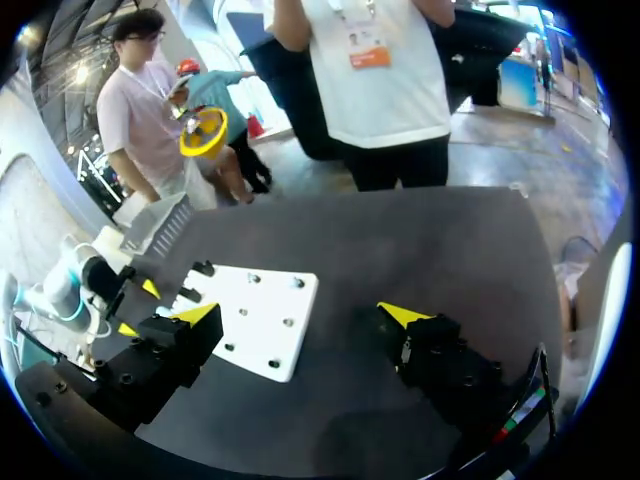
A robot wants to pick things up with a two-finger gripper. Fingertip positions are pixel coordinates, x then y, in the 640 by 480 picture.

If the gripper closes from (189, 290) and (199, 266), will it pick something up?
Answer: No

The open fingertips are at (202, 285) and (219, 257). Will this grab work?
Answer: Yes

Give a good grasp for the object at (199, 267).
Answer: [[201, 279], [212, 260]]

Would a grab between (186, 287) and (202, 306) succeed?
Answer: Yes

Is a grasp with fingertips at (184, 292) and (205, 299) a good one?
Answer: Yes

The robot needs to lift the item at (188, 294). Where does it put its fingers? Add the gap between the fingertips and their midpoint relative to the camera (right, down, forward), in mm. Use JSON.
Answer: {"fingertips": [[188, 306], [198, 287]], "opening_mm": 44, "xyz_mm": [-222, 123, 358]}

